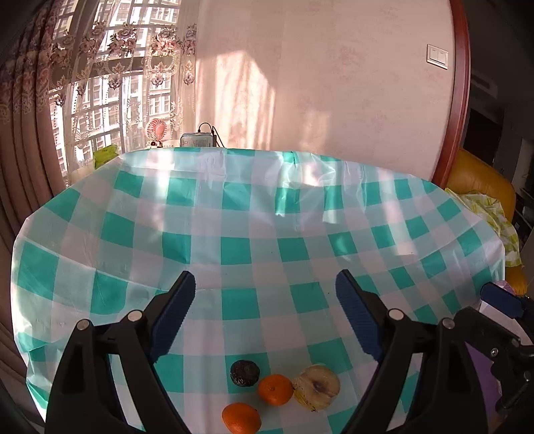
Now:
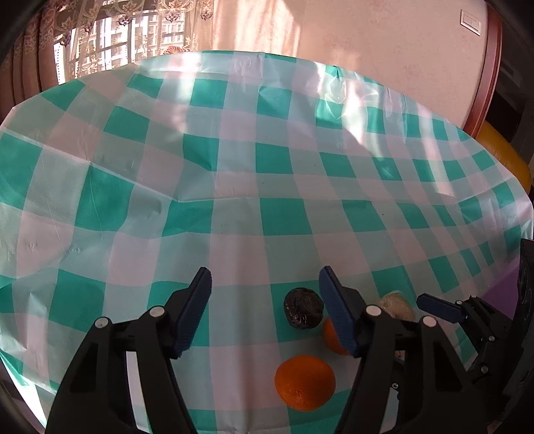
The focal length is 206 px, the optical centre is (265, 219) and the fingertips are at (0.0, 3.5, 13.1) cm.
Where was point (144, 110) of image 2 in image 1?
[129, 212]
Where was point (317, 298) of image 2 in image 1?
[254, 367]
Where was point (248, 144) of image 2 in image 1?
[215, 238]
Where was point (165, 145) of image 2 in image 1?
[148, 245]
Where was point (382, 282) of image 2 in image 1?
[316, 353]
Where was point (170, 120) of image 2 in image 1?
[151, 219]
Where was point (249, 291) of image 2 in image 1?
[210, 359]
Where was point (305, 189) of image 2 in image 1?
[259, 278]
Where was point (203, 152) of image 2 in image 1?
[179, 247]
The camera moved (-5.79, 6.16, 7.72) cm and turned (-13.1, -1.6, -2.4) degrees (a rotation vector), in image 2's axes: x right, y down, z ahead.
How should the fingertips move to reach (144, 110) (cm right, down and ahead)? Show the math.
Same point in image 1: (129, 212)
Lens distortion: too large to triangulate
Estimated depth: about 21.9 cm
Right of the camera: about -16.8 cm
Down from the camera: about -15.1 cm
From the fingertips = (right, down, depth) - fingertips = (-16.8, -15.1, 21.9) - (0.0, 3.5, 13.1) = (-16.8, -18.6, 8.8) cm
Would the fingertips close on that exact spot? no
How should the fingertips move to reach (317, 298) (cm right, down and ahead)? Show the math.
Same point in image 1: (254, 367)
Lens distortion: too large to triangulate
Estimated depth: about 16.1 cm
Right of the camera: about 4.3 cm
Down from the camera: about 6.7 cm
From the fingertips = (right, down, depth) - fingertips = (4.3, 6.7, 16.1) - (0.0, 3.5, 13.1) = (4.3, 3.2, 3.0) cm
Would the fingertips close on that exact spot? no
